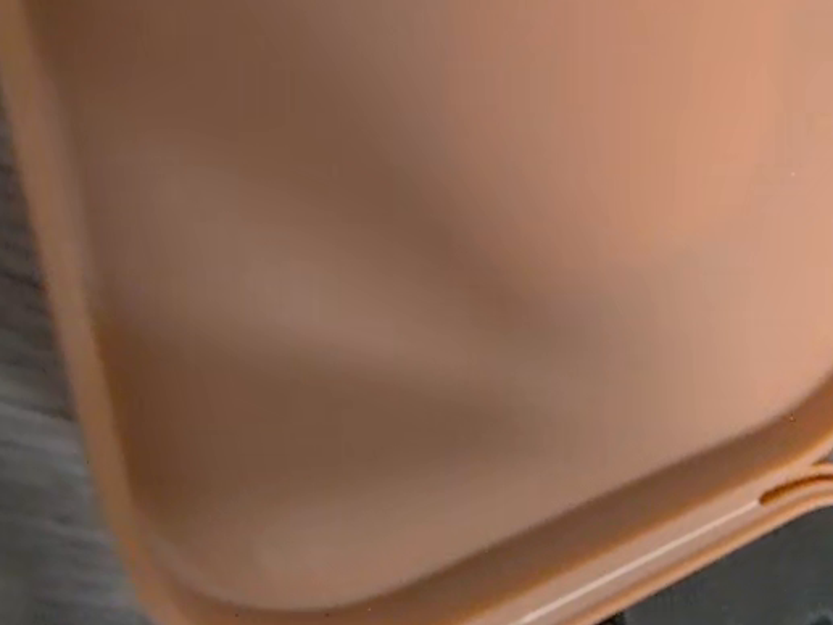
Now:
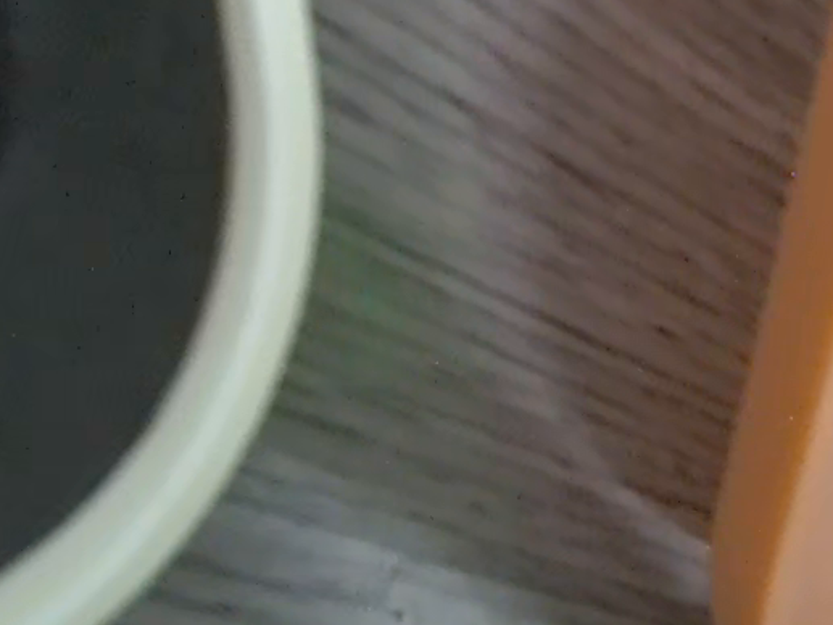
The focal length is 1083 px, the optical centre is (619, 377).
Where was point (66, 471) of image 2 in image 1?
out of view
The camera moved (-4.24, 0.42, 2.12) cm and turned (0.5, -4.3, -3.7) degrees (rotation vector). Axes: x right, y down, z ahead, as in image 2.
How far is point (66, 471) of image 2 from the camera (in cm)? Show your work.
Same point in image 1: out of view, so can't triangulate
Depth ≈ 5.3 cm
